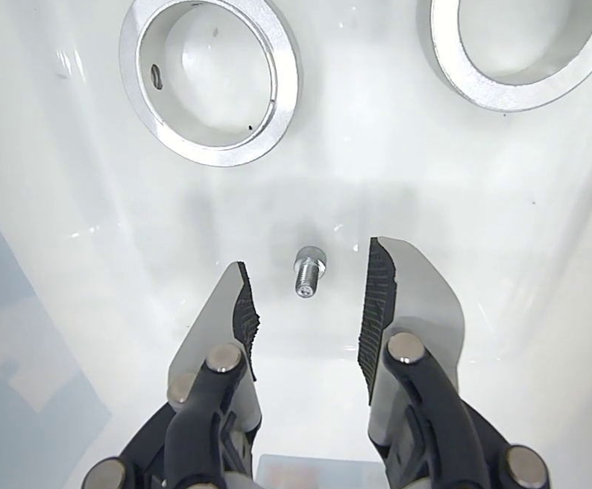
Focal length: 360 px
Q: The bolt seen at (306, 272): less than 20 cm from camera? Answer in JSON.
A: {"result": true}
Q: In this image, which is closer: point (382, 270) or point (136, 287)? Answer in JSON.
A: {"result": "point (382, 270)"}
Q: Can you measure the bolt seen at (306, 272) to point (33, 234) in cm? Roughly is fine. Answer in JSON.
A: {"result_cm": 12}
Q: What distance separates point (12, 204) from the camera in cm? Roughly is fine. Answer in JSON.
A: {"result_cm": 15}
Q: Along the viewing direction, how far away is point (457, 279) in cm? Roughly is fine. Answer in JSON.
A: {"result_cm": 14}
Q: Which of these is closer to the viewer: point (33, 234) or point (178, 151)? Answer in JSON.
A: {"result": "point (178, 151)"}
